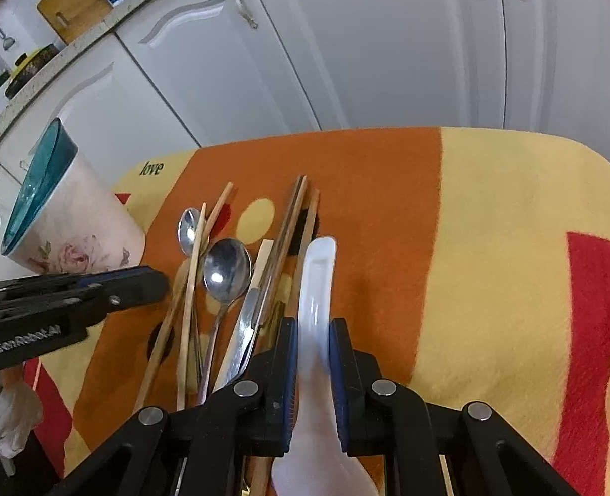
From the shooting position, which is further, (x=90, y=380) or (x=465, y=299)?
(x=90, y=380)

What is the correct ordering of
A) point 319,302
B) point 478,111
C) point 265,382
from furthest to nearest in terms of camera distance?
point 478,111
point 319,302
point 265,382

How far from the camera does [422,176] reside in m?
0.20

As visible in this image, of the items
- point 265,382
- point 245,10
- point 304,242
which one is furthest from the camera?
point 245,10

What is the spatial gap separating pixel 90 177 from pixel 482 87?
0.65 metres

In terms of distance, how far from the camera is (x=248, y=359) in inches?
6.60

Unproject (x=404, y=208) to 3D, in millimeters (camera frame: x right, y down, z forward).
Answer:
(63, -25, 188)

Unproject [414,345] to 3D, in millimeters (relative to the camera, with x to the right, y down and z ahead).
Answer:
(55, 49, 142)

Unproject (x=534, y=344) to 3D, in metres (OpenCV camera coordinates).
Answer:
(0.113, 0.047, 0.116)

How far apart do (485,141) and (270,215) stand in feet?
0.56

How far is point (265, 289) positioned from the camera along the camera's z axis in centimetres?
18.5

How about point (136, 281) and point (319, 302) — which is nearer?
point (319, 302)

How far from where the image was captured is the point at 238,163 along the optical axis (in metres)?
0.28

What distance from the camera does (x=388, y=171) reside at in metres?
0.21

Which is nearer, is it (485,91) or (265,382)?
(265,382)

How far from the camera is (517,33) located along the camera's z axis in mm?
345

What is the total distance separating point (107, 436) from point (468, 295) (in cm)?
27.1

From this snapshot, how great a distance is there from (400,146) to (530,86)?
48.4 centimetres

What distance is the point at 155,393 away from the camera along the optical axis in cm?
18.0

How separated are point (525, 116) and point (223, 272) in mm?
660

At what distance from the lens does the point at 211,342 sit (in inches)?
7.28

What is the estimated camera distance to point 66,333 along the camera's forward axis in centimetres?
9.6

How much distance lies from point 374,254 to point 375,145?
9.8 centimetres
